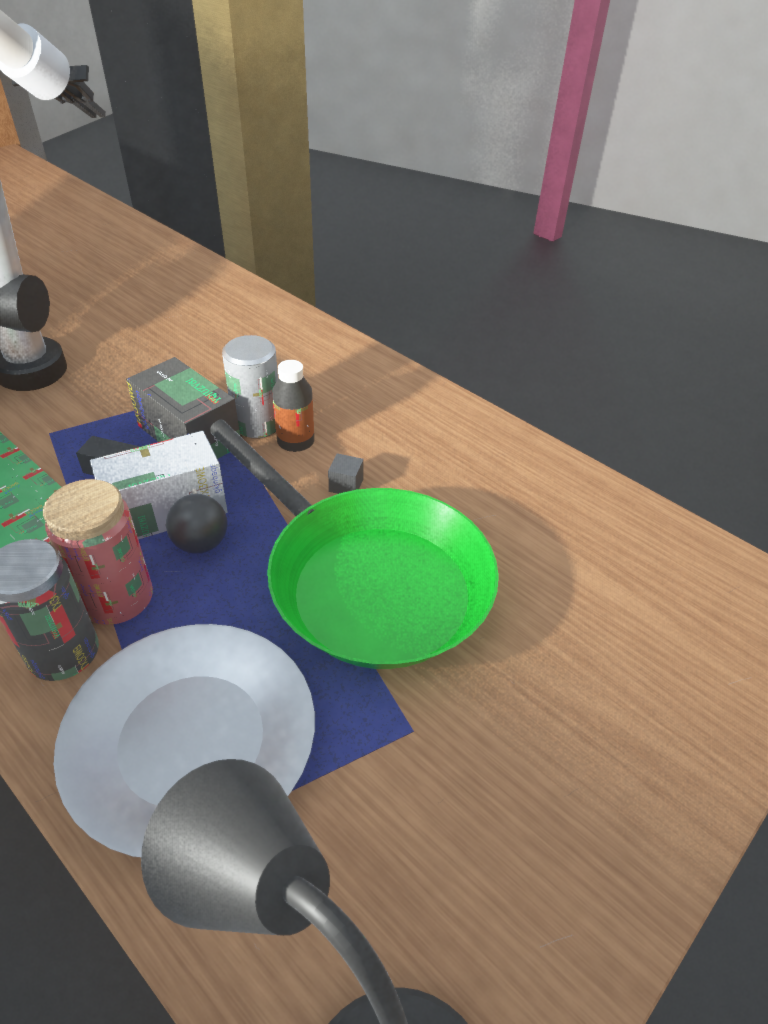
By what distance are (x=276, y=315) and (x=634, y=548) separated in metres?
0.69

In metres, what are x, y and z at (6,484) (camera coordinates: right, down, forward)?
(-0.456, -0.033, 0.882)

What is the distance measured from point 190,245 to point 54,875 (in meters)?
1.15

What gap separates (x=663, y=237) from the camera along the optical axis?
3111 mm

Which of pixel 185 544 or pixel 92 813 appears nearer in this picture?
pixel 92 813

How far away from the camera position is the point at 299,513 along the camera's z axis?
2.695ft

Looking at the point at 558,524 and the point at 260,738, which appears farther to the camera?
the point at 558,524

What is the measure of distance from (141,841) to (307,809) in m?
0.14

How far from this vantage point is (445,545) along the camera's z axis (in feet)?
2.74

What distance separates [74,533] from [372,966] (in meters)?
0.47

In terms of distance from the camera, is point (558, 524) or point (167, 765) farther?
point (558, 524)

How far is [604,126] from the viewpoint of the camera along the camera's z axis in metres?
3.10

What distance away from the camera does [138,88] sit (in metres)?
2.06

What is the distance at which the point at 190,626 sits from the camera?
2.390 ft

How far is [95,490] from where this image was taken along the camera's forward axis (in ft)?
2.27

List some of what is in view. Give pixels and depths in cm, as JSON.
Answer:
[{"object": "cube", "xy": [345, 474], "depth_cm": 88.0}, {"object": "box", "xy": [162, 478], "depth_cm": 79.8}]

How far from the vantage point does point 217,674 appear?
711mm

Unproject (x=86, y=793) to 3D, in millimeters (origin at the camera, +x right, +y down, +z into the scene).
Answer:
(-250, 236, 613)
